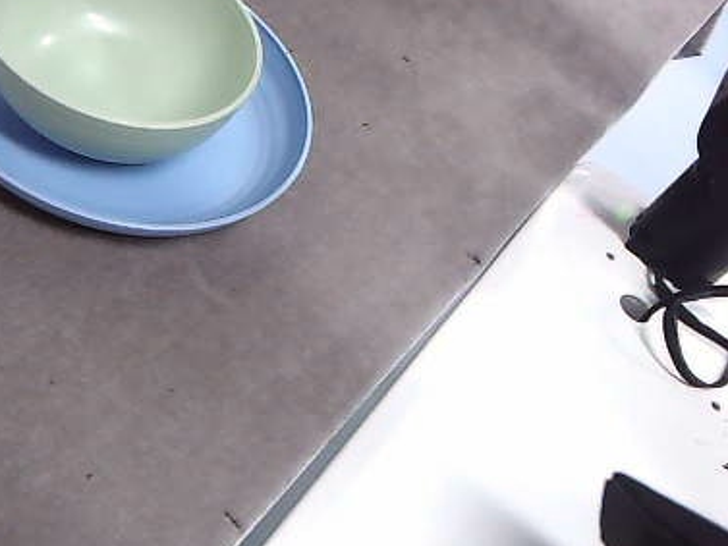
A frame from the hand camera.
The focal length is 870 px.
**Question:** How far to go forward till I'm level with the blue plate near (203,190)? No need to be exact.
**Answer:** 334 mm

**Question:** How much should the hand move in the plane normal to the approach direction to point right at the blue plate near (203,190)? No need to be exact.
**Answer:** left: 41 mm, down: 37 mm

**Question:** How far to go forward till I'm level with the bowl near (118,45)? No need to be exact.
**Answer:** 382 mm

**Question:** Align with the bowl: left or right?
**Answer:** left

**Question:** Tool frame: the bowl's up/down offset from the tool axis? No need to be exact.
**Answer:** up: 31 mm

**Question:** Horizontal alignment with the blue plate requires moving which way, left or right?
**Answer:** left

